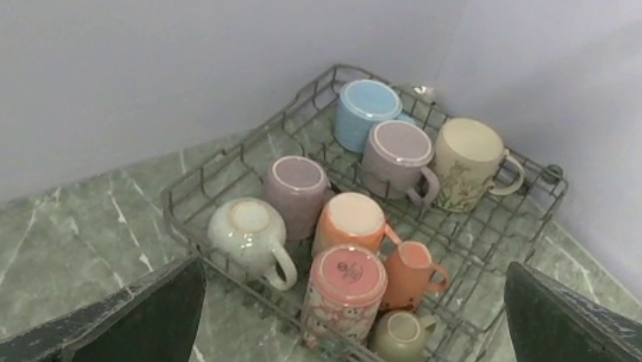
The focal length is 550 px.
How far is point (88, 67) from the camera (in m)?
0.658
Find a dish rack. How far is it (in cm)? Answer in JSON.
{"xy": [475, 243], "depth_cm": 84.2}
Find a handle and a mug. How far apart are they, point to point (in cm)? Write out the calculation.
Handle: pixel (512, 187), depth ≈ 87.8 cm
Mug: pixel (472, 153), depth ≈ 80.1 cm
Gap in the image plane ≈ 9.5 cm
Depth gap = 87.8 - 80.1 = 7.7 cm
Total distance = sqrt(gap in the image plane^2 + depth gap^2) = sqrt(9.5^2 + 7.7^2) = 12.2 cm
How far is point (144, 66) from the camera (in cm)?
70.2
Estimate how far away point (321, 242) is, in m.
0.704
